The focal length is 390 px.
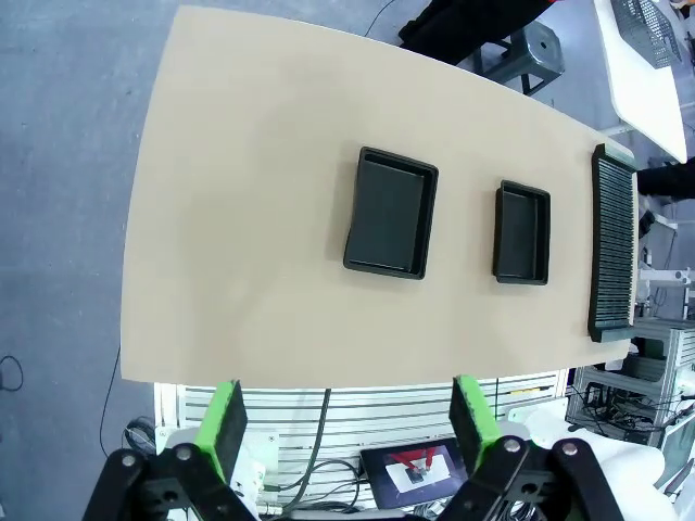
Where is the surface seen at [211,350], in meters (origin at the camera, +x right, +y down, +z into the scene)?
(-0.199, 0.122, 0.537)

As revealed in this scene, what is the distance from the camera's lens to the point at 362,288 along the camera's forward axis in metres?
0.615

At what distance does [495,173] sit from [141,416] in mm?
1429

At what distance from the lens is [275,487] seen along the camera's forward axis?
26.50 inches

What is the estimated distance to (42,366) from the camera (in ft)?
3.723

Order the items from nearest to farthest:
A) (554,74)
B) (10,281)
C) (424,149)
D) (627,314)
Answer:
1. (424,149)
2. (627,314)
3. (10,281)
4. (554,74)

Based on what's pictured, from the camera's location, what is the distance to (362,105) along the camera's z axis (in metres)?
0.607

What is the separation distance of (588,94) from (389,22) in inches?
61.18

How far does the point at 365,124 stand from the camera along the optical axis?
1.999 ft

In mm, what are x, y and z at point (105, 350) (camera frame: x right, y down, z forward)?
(-892, 309, 1228)

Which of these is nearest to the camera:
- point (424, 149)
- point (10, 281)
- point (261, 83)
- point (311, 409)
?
point (261, 83)

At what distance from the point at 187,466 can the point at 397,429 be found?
787 millimetres

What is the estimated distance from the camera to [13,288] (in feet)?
3.582

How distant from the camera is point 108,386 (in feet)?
4.034

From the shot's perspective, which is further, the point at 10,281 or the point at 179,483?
the point at 10,281

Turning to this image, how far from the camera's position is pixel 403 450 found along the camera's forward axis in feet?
2.573

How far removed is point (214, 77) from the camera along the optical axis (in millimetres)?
524

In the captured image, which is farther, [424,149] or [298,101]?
[424,149]

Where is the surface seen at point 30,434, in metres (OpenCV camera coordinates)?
(-1.290, 0.685, 1.101)

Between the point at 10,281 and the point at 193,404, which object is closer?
the point at 193,404

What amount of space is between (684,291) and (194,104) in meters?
4.019

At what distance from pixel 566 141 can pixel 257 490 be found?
97.0cm

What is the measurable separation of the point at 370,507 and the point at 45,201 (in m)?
1.461
